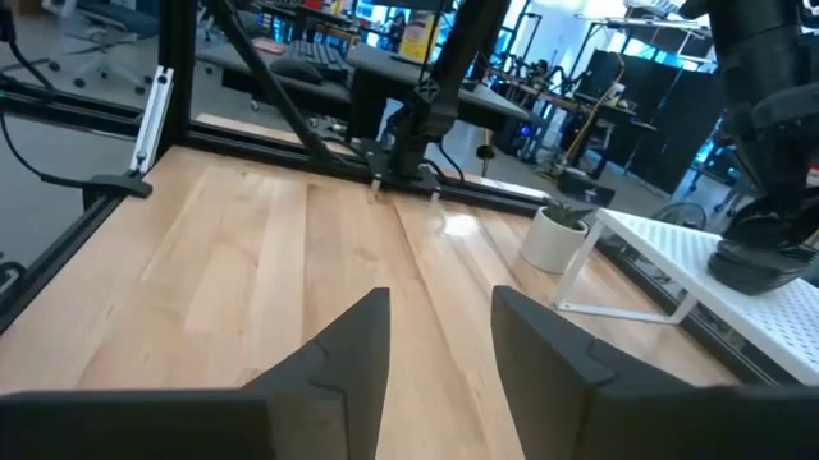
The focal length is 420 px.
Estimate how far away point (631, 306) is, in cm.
59.3
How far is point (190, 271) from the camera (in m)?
0.380
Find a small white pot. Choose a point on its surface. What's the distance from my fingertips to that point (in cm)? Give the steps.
Where the fingertips would meet: at (447, 305), depth ≈ 10.9 cm
Small white pot: at (553, 242), depth ≈ 58.9 cm
Forward = object depth - fingertip depth = 58.9 - 10.9 = 48.0 cm
Right of the fingertips ≈ 19.7 cm
Down from the fingertips ≈ -0.7 cm
Total distance = √(forward² + right² + down²) = √(48.0² + 19.7² + (-0.7)²) = 51.9 cm
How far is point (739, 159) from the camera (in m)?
0.364
